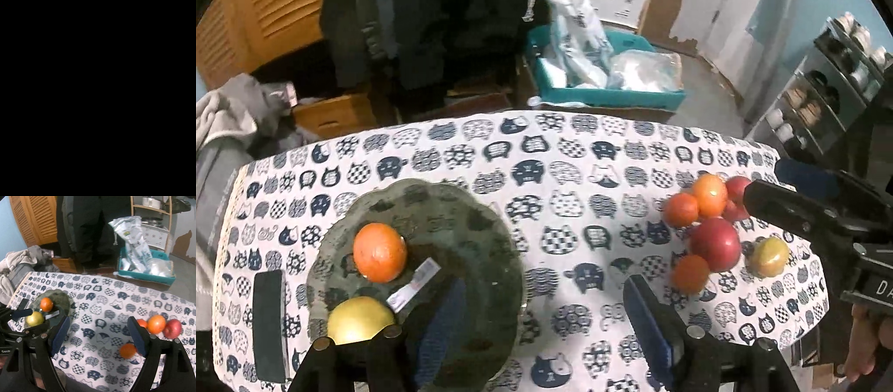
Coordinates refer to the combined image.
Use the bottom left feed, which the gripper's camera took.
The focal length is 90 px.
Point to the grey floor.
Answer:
(188, 277)

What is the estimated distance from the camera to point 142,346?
6.7 centimetres

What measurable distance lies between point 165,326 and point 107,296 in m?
0.245

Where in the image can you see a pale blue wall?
[1, 230]

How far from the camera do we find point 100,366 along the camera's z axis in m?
0.221

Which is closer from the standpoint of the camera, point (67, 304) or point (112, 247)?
point (67, 304)

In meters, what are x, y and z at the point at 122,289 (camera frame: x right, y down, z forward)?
(0.099, -0.019, 0.367)

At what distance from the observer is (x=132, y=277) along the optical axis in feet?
1.563

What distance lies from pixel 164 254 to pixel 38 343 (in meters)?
0.777

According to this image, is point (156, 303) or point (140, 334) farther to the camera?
point (156, 303)

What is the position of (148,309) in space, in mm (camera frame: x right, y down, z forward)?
(191, 59, 316)

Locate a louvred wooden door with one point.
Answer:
[34, 218]

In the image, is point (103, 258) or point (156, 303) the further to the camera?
point (103, 258)

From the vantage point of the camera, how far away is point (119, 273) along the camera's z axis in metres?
0.486

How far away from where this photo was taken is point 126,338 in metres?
0.272

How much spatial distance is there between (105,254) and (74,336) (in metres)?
0.562

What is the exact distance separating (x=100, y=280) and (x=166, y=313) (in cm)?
31.4

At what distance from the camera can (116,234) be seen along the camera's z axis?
16.56 inches

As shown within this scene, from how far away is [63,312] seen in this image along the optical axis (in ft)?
1.190

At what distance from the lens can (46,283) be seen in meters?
0.481
